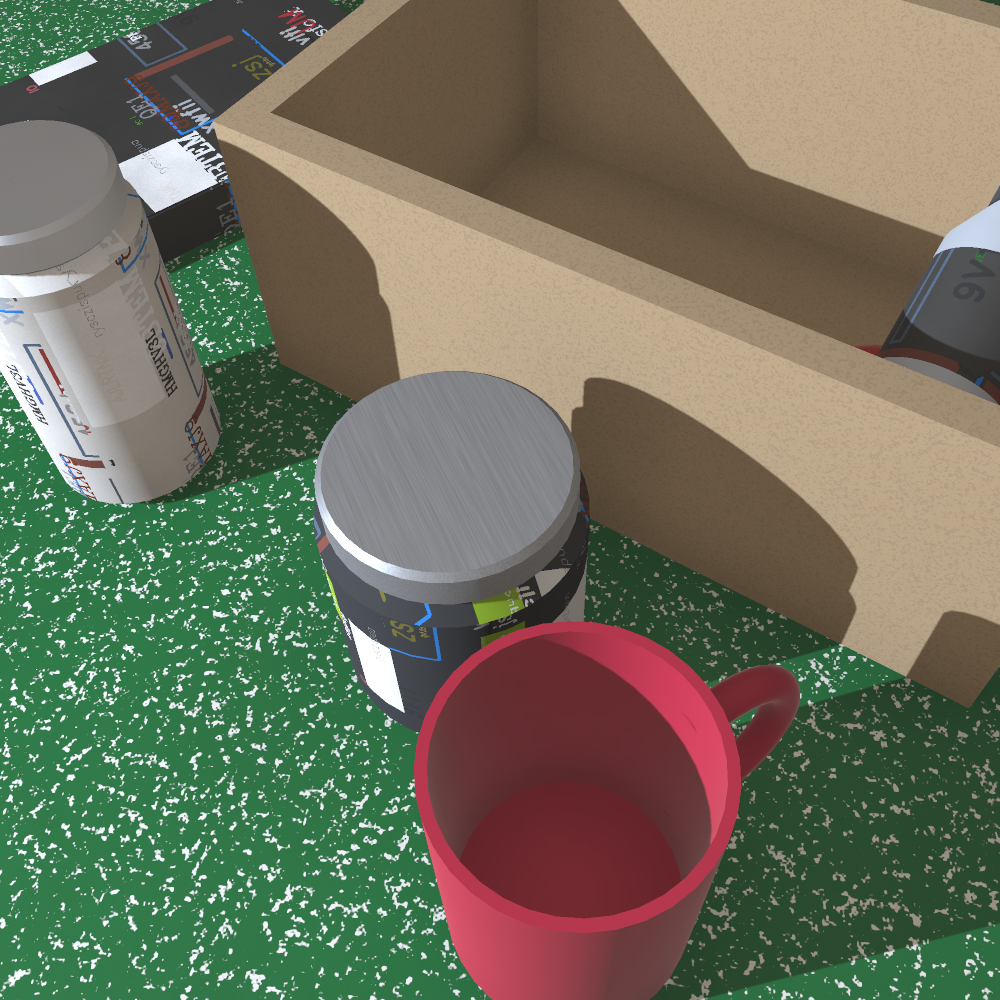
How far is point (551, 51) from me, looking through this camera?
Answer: 51 centimeters.
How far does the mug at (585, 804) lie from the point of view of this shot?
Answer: 35 centimeters.
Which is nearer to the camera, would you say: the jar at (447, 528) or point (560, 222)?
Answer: The jar at (447, 528).
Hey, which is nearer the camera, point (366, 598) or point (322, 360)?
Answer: Point (366, 598).
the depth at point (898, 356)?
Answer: 33 centimeters.
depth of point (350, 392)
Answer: 45 centimeters.
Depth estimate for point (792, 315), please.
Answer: 47 centimeters.
